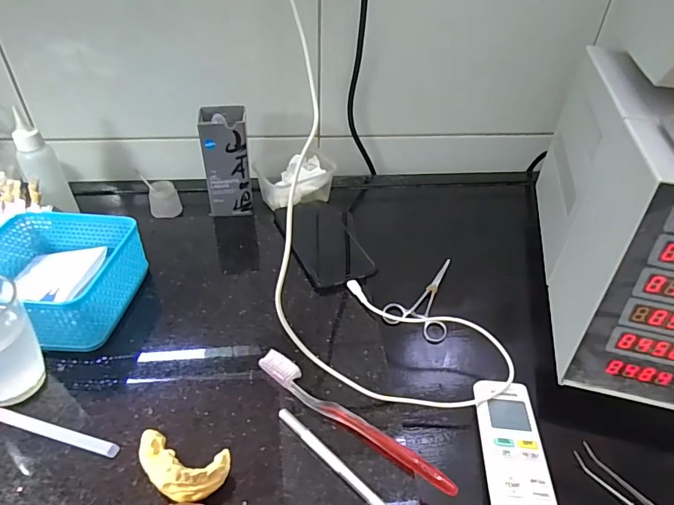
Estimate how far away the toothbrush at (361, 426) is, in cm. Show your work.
Opposite edges: (263, 357), (451, 496)
Actual size across the view ≈ 19.1 cm
Size in the image = √((451 − 263)² + (496 − 357)²) = 234 px
Focal length ≈ 450 px
Depth = focal length × actual size / size in the image = 450 × 19.1 / 234 = 36.7 cm
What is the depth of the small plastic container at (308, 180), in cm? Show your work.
Opposite edges: (259, 186), (336, 169)
Actual size across the view ≈ 11.1 cm
Size in the image = √((336 − 259)² + (186 − 169)²) = 79 px
Depth = focal length × actual size / size in the image = 450 × 11.1 / 79 = 63.2 cm
